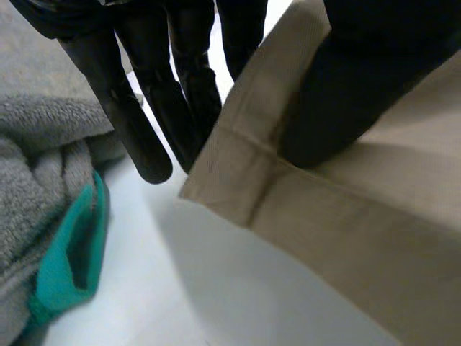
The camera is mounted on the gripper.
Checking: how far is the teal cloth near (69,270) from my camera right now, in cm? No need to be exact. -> approx. 15cm
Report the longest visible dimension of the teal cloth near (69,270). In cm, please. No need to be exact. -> approx. 10cm
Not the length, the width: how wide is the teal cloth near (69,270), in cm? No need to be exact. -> approx. 3cm
